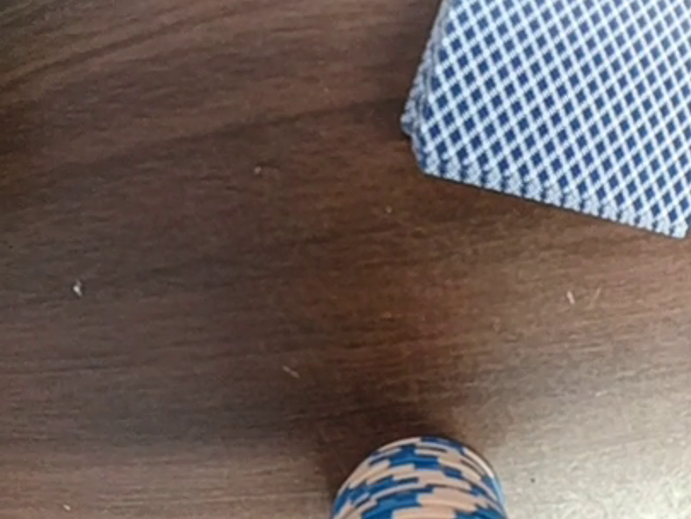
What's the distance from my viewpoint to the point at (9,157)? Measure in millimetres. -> Roughly 138 millimetres
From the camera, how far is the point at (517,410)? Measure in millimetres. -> Roughly 129 millimetres
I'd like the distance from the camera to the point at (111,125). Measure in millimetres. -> Roughly 135 millimetres
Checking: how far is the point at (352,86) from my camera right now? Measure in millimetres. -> Roughly 130 millimetres
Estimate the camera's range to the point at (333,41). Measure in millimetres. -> Roughly 130 millimetres
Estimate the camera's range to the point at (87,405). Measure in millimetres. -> Roughly 138 millimetres
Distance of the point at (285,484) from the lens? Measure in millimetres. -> Roughly 134 millimetres
